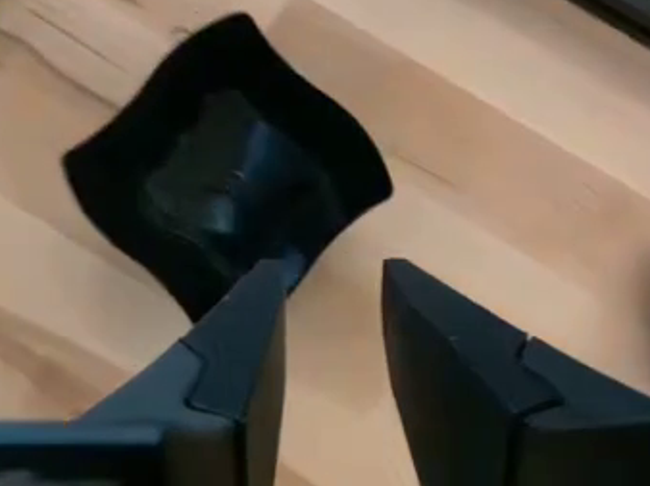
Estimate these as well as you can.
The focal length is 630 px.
> Is the wavy-edged plate near (227, 179) within a radius of 0.19 metres around the gripper fingertips?
Yes
